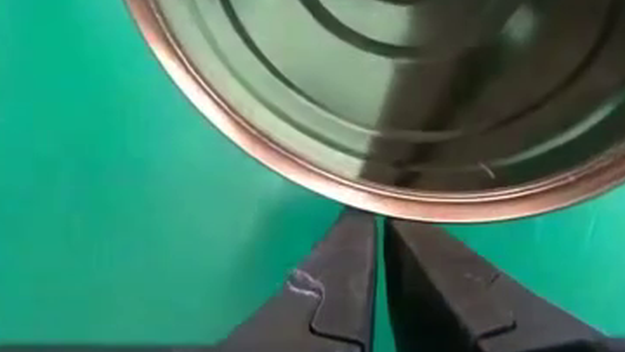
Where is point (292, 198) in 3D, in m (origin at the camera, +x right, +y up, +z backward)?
(-0.005, -0.005, -0.139)

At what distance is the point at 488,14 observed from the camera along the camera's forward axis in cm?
10.4

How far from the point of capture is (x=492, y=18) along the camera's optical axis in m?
0.104

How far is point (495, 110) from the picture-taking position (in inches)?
4.04

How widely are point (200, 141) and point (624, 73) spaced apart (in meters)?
0.102

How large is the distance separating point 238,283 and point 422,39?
0.065m

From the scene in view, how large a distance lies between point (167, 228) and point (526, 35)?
3.54 inches

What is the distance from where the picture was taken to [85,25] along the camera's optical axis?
184 millimetres

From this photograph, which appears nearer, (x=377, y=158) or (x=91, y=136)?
(x=377, y=158)

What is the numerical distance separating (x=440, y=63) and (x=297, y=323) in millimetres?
63

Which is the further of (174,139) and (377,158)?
(174,139)

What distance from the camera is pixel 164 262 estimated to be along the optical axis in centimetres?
13.0

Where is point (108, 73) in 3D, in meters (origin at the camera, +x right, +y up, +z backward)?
(-0.061, 0.031, -0.169)

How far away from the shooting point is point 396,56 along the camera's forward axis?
10.8 centimetres

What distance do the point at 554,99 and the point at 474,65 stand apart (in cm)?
1.6

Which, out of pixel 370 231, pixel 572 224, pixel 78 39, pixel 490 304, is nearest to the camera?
pixel 490 304

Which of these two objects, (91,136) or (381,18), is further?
(91,136)

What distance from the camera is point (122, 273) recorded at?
5.05 inches

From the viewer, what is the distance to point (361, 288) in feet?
0.236

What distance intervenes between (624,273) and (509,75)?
6.1cm

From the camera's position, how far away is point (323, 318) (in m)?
0.065

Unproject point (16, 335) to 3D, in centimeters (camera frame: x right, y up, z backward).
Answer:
(-6.0, -3.2, -11.9)

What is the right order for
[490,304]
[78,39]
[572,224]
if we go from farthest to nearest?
[78,39] > [572,224] > [490,304]
